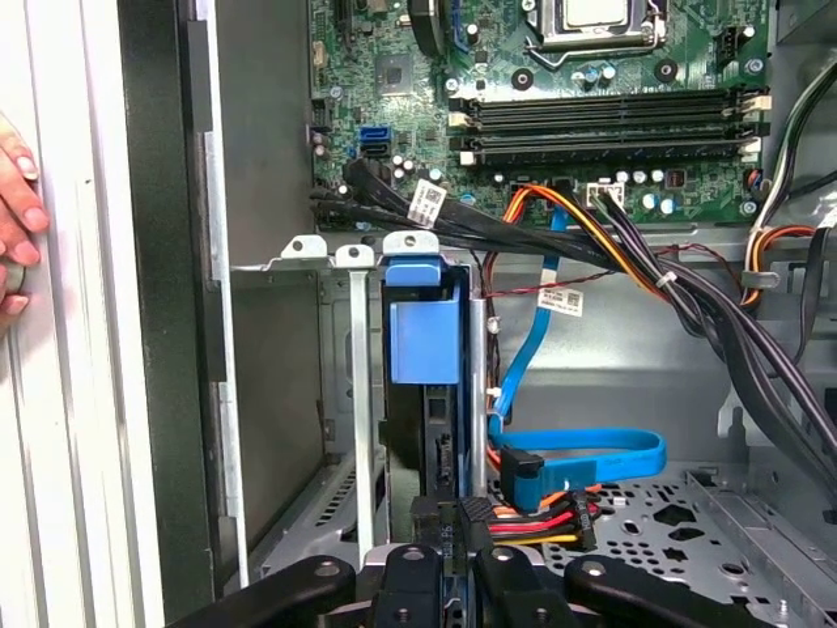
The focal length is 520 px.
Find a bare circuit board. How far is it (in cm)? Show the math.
Location: (498, 114)
Edge pixels: (313, 111), (768, 111)
Size in pixels = 768 - 313 = 455 px
True size ≈ 23.9 cm
Depth = focal length * true size / size in pixels = 520 * 23.9 / 455 = 27.3 cm
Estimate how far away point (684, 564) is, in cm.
22.3
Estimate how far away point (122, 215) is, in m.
0.347
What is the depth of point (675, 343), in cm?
30.5
